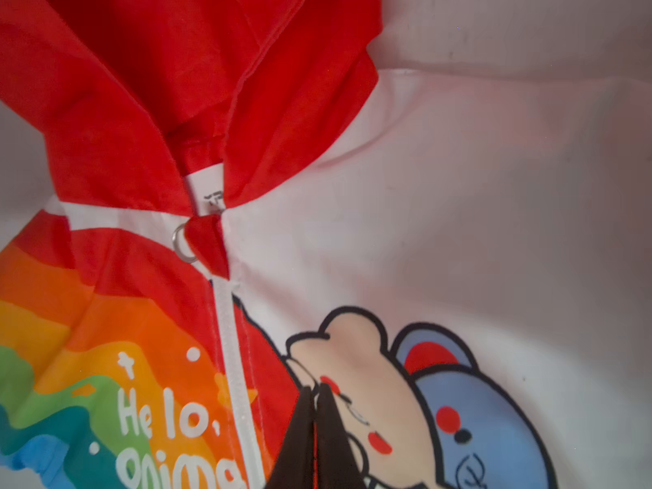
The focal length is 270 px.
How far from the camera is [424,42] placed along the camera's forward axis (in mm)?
124

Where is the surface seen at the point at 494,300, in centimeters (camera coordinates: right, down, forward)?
(7.2, 2.3, 12.0)

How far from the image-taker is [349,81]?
0.406 ft

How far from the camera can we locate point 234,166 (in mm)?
137

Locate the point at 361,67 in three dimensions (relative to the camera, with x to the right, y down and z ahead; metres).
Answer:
(0.016, -0.074, 0.123)

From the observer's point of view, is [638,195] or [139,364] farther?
[139,364]

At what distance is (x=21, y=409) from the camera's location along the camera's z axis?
19.1 centimetres

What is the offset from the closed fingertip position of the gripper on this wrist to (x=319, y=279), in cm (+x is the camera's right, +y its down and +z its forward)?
(-0.2, -3.4, 4.3)

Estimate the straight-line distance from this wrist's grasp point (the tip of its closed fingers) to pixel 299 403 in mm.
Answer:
15

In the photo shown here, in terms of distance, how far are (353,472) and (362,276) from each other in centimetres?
7.9

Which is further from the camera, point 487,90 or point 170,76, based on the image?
point 170,76

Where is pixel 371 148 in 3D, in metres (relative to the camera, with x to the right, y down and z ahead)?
(0.021, -0.041, 0.127)

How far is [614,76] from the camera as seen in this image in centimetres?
10.8

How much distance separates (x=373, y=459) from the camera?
13.9 cm

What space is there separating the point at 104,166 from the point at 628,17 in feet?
0.84

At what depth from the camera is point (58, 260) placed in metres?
0.18

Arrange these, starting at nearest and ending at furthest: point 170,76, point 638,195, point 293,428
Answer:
point 293,428, point 638,195, point 170,76

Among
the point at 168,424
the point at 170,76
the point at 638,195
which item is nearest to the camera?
the point at 638,195

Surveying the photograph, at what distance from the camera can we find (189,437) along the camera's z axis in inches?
6.82

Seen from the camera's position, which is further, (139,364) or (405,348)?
(139,364)

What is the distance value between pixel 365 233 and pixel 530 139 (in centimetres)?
7.7

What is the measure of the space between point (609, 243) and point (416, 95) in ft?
0.31

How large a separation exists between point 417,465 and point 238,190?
155 millimetres

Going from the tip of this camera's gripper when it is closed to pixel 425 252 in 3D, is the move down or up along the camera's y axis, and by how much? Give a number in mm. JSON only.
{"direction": "up", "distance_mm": 47}

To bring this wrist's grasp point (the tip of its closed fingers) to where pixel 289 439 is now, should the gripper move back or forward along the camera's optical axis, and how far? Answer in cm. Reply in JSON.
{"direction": "back", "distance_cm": 2.5}

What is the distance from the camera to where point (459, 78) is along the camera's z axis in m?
0.12

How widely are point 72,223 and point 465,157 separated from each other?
0.741 feet
